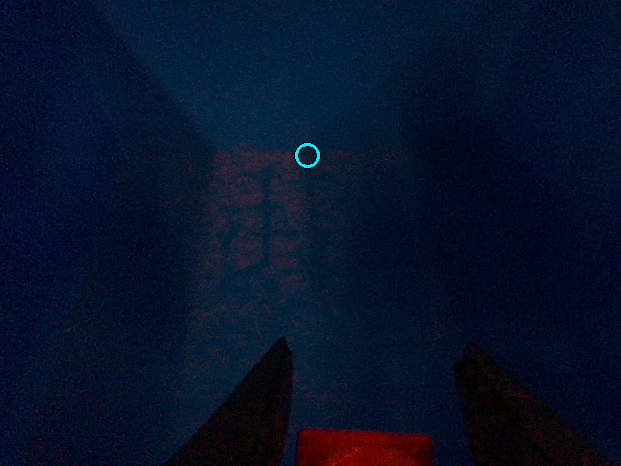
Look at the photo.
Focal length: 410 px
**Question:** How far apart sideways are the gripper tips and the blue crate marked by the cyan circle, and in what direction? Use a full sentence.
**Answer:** The left-right offset of the blue crate marked by the cyan circle with respect to the end effector is 3.9 centimeters left.

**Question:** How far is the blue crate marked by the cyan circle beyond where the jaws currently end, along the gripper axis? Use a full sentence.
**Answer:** The along-axis distance from the fingertips to the blue crate marked by the cyan circle works out to 27.8 centimeters.

